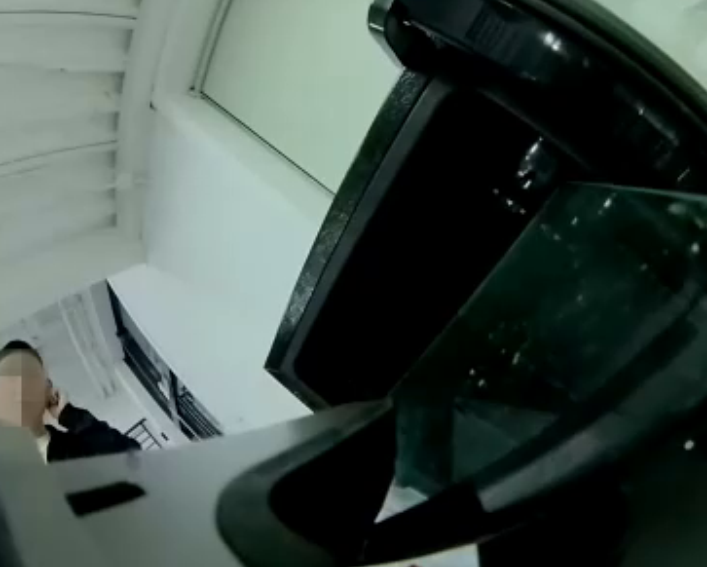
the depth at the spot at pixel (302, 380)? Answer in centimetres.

31.8 cm

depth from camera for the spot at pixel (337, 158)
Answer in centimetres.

111.9 cm

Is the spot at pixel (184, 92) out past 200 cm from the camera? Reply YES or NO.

NO

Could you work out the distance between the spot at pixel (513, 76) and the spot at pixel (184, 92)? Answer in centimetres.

189.6 cm

